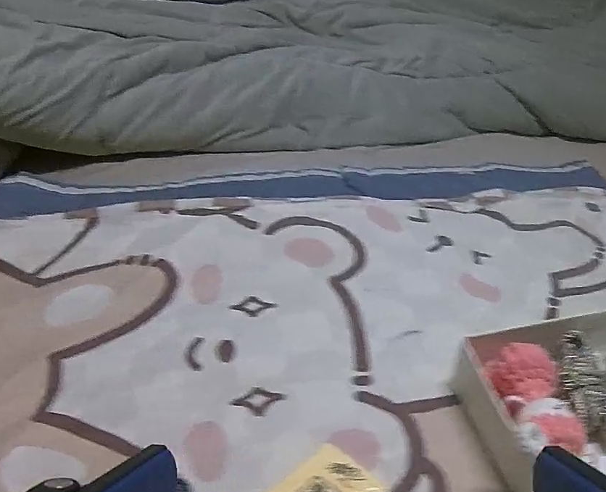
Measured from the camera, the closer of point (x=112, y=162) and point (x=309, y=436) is point (x=309, y=436).
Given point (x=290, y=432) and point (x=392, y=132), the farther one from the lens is point (x=392, y=132).
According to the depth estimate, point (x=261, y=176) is 661 mm from the camera.
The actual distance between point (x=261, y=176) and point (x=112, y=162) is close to 212 mm.
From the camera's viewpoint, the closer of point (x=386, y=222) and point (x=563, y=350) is point (x=563, y=350).
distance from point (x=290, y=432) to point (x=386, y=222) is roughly 288 mm
